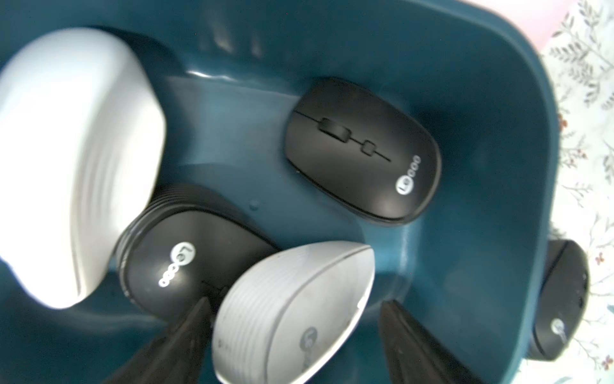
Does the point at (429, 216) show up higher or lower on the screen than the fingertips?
Higher

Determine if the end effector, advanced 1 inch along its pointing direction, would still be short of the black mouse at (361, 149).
Yep

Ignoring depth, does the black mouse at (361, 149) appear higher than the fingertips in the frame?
Yep

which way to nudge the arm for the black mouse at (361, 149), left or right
Right

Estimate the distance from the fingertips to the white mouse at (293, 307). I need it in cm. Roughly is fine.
Around 2 centimeters

